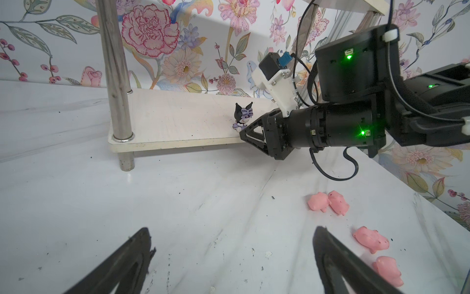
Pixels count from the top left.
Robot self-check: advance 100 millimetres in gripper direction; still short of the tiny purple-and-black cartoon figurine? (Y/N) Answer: Y.
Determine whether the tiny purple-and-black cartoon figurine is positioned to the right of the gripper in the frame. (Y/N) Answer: Y.
